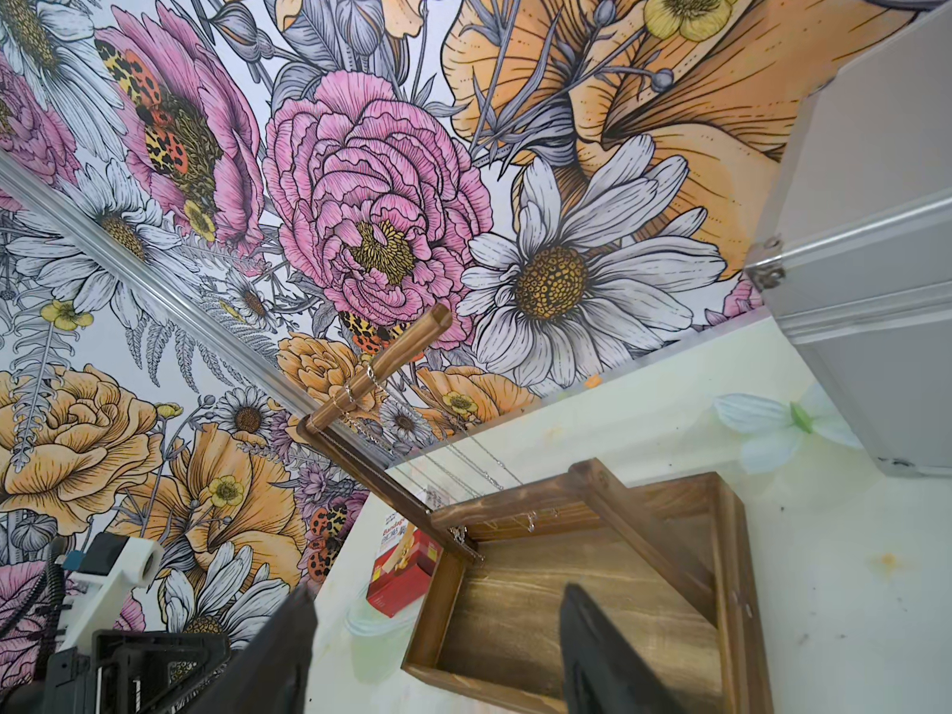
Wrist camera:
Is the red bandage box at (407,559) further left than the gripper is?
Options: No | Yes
Yes

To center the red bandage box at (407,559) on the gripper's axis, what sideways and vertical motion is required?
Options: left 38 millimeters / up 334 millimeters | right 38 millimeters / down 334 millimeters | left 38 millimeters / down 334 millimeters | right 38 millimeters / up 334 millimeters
left 38 millimeters / down 334 millimeters

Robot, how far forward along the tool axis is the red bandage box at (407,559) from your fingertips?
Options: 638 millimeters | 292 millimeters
292 millimeters

